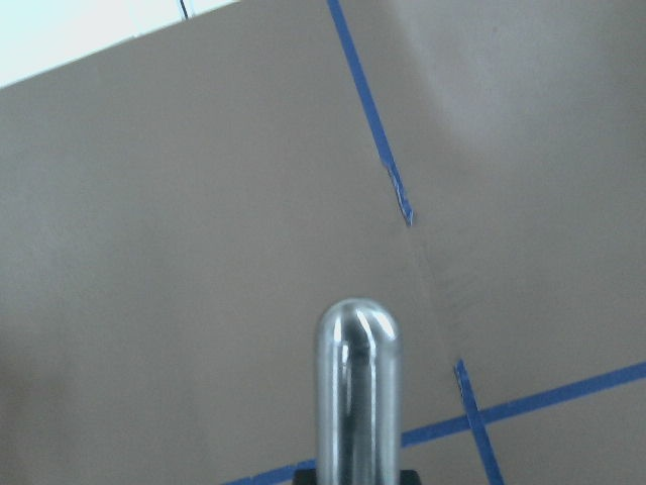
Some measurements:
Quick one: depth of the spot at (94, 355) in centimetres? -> 38 cm
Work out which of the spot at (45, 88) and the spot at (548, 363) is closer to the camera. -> the spot at (548, 363)
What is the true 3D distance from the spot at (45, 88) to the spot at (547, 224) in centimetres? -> 47 cm
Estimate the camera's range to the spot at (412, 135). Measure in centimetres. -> 39 cm
